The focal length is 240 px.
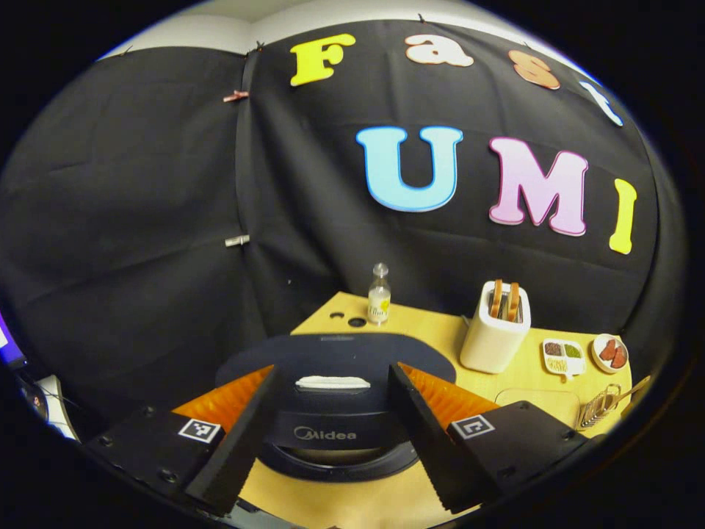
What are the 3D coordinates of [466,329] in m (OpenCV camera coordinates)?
(0.334, 0.210, 0.600)

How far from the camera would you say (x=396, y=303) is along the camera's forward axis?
78.2 centimetres

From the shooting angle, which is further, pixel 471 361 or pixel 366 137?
pixel 366 137

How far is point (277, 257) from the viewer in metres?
0.903

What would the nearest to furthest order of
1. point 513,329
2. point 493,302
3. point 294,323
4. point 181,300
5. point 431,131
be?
1. point 513,329
2. point 493,302
3. point 431,131
4. point 181,300
5. point 294,323

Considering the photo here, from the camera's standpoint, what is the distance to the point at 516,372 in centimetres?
41.1

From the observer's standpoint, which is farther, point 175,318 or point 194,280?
point 194,280

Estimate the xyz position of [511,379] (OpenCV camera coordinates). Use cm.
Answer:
(38.5, 30.2, 39.4)

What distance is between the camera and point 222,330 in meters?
0.817

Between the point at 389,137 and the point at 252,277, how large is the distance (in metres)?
0.806

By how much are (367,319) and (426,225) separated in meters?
0.369

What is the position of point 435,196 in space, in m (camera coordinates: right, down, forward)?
(0.252, -0.230, 0.647)

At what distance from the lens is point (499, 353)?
398 mm

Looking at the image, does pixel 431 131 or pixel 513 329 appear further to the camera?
pixel 431 131

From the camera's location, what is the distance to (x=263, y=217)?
0.870 meters

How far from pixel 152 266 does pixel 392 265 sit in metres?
0.785

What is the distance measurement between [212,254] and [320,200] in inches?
18.03

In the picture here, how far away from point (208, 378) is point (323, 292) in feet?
2.148

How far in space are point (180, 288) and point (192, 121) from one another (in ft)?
2.253

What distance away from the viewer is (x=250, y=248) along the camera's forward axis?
896 mm

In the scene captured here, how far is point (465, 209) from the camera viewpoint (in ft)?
2.058

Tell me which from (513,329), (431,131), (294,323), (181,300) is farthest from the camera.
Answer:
(294,323)

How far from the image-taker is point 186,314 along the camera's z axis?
0.663 meters
